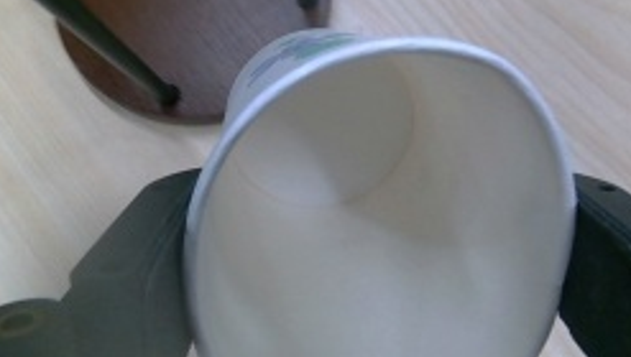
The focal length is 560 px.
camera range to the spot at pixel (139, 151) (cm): 21
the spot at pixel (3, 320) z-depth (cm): 7
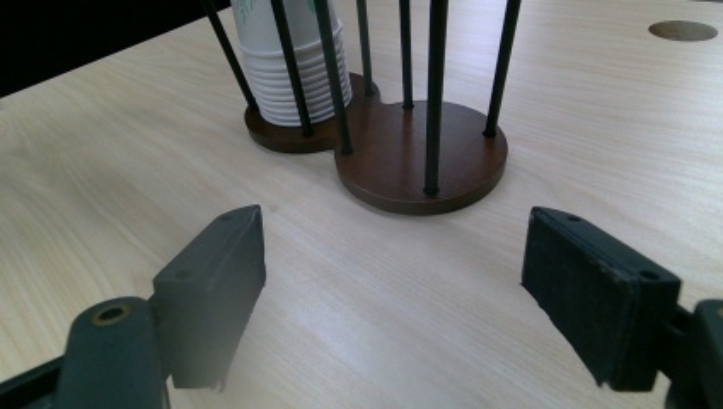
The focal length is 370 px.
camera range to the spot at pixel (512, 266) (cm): 18
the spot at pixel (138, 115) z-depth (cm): 34
